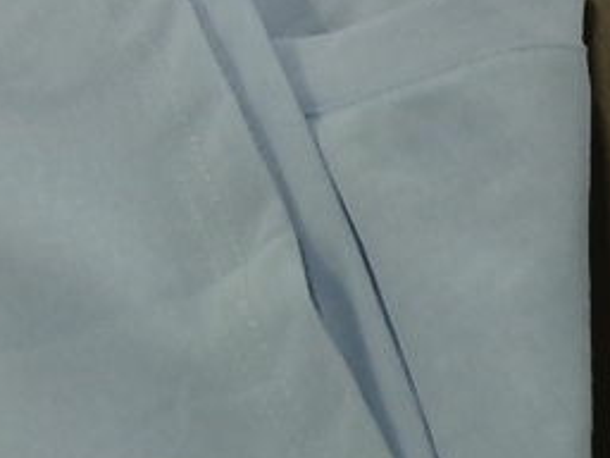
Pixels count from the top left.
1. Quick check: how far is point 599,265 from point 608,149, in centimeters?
2.4cm
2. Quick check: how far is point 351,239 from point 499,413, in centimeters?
5.0cm
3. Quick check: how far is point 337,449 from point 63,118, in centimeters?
10.7cm
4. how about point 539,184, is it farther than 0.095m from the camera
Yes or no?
yes
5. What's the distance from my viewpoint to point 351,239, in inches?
8.9in
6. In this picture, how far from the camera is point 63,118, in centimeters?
27.0cm
